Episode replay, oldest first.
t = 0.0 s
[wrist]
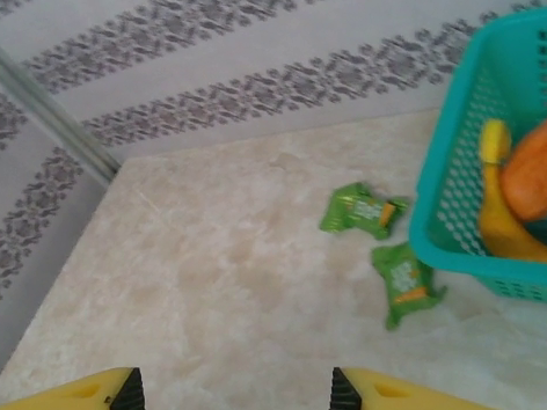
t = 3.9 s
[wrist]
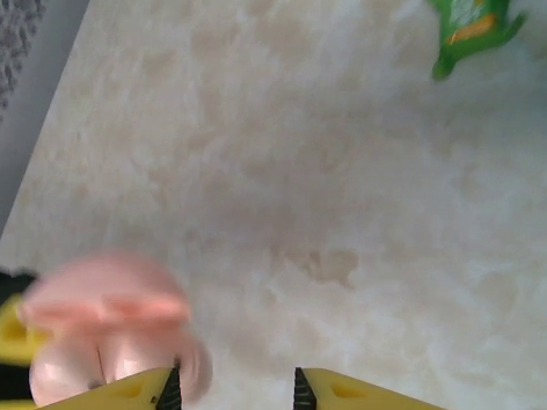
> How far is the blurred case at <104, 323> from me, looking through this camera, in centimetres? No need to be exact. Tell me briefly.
I'd say 12 centimeters.
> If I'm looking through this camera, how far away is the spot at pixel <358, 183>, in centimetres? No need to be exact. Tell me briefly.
Depth: 34 centimeters.
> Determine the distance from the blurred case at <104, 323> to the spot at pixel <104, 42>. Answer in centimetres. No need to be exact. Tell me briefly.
The distance is about 58 centimeters.
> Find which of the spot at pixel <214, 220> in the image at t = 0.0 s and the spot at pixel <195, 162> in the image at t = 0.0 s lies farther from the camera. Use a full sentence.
I think the spot at pixel <195, 162> in the image at t = 0.0 s.
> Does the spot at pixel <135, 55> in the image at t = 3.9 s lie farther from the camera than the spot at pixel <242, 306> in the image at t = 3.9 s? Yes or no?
Yes
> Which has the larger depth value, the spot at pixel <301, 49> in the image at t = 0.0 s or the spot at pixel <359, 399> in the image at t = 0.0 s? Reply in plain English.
Farther: the spot at pixel <301, 49> in the image at t = 0.0 s
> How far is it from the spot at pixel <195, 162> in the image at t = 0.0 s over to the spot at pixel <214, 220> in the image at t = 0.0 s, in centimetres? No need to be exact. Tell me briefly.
Best guess: 15 centimeters.
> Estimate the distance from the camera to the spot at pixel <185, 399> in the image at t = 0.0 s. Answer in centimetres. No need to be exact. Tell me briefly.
It's 46 centimeters away.
